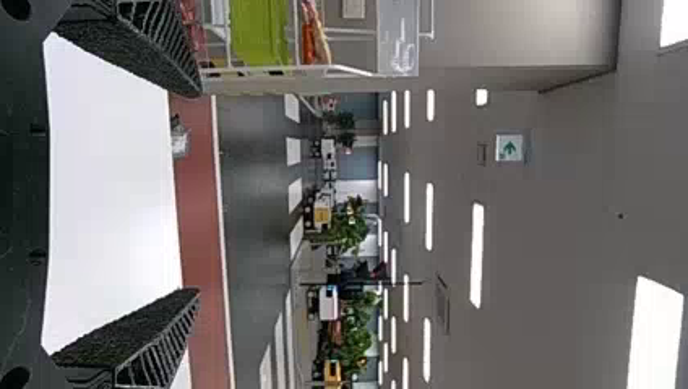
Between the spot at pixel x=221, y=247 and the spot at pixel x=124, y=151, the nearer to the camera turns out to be the spot at pixel x=124, y=151.
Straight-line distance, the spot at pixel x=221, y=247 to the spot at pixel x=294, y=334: 3.80 meters.
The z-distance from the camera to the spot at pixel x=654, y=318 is 1.87 meters.
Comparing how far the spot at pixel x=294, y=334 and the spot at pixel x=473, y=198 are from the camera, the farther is the spot at pixel x=294, y=334.
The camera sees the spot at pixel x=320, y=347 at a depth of 9.70 meters.
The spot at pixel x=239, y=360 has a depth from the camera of 3.51 meters.
